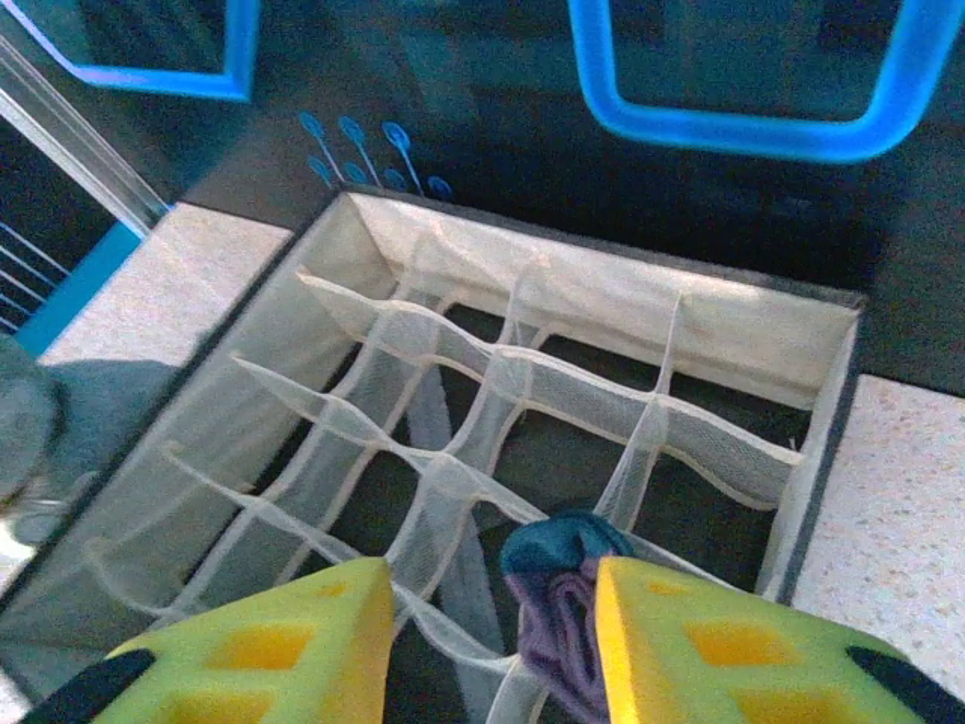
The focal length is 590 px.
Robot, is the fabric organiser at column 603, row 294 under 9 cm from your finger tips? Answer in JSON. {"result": false}
